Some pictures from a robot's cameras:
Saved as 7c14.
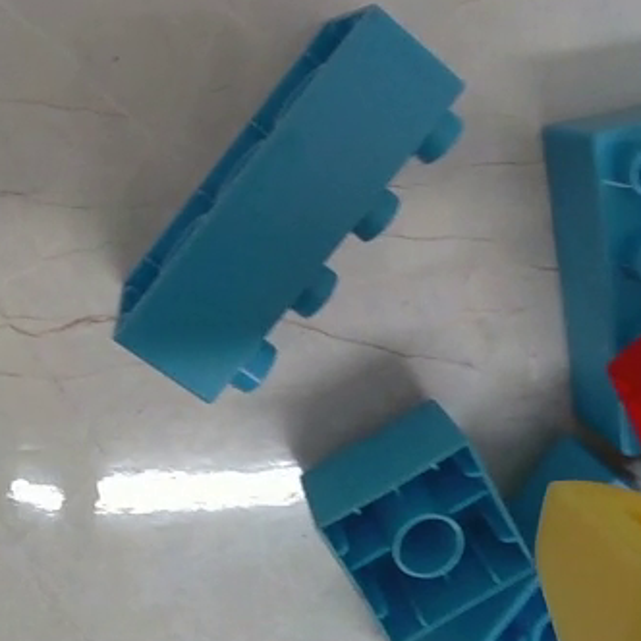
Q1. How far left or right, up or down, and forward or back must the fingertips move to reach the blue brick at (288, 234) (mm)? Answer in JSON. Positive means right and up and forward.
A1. {"right_mm": 4, "up_mm": 22, "forward_mm": 35}

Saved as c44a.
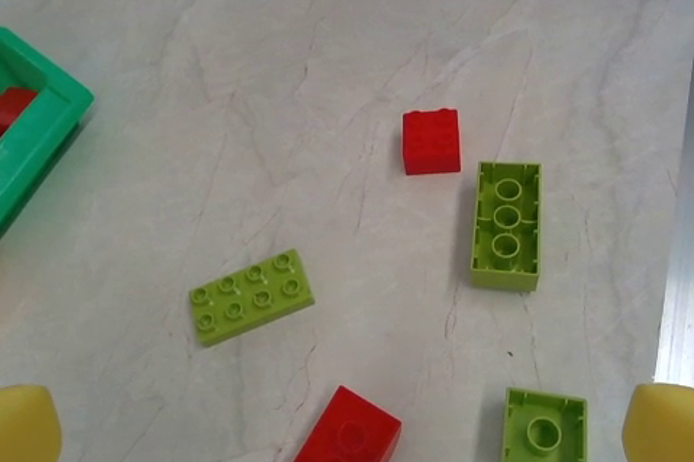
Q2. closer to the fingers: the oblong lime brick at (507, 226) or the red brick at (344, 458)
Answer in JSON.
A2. {"answer": "red brick"}

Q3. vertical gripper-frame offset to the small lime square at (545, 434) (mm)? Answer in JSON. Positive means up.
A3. {"up_mm": -113}

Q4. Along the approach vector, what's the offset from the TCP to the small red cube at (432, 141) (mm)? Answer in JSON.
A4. {"answer_mm": 233}

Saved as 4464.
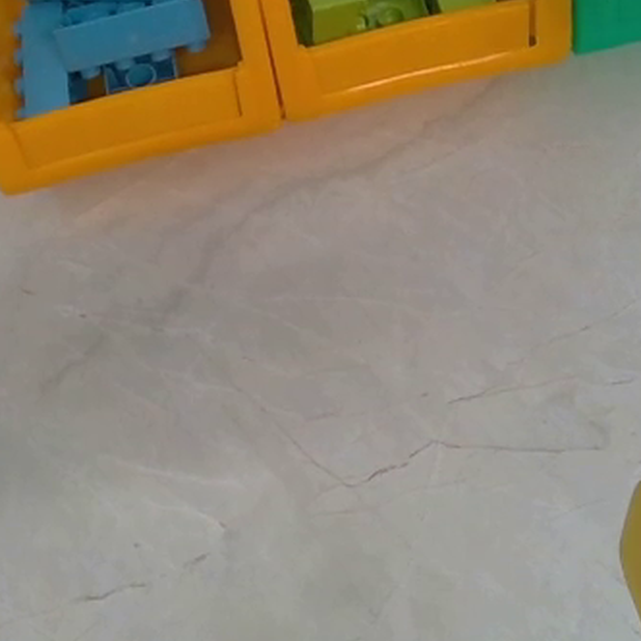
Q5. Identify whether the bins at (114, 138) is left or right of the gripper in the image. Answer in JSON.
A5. {"answer": "left"}

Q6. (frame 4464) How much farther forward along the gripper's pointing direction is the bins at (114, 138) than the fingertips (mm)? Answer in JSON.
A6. {"answer_mm": 225}

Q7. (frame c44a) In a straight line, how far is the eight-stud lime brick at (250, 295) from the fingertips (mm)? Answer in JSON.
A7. {"answer_mm": 214}

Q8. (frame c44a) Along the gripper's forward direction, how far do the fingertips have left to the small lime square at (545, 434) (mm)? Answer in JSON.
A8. {"answer_mm": 96}

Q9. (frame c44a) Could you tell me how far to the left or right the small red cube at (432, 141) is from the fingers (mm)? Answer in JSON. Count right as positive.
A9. {"right_mm": 53}

